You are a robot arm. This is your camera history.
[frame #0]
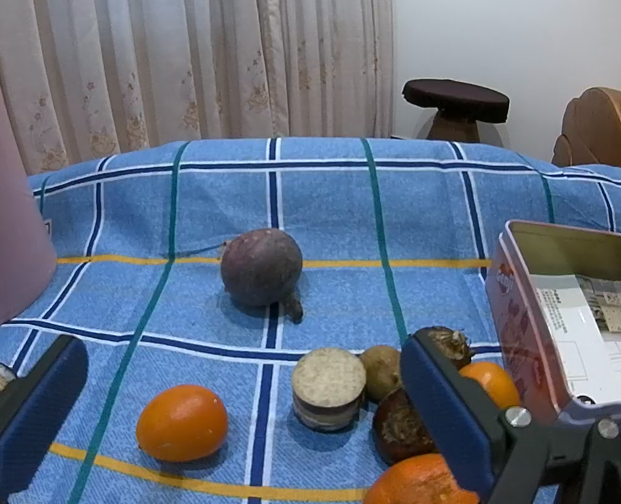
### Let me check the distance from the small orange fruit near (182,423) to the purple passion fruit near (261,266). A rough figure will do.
101 mm.

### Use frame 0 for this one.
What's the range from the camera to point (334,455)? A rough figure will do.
153 mm.

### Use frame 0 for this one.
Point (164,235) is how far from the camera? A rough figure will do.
272 mm.

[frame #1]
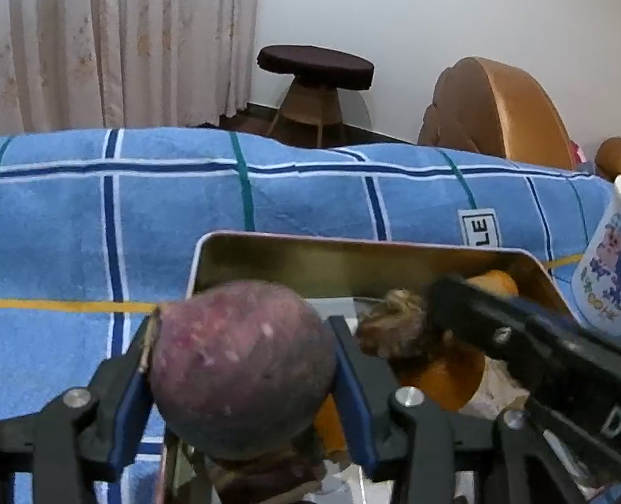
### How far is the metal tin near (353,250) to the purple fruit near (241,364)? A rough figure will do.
119 mm.

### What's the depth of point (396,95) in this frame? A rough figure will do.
2203 mm.

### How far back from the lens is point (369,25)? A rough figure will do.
1966 mm.

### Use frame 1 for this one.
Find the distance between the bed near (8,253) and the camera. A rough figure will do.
161 mm.

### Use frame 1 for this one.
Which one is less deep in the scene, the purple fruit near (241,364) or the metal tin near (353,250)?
The purple fruit.

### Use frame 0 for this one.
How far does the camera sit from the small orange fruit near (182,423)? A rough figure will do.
134 mm.

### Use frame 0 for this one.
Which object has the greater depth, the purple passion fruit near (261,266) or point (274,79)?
Point (274,79).

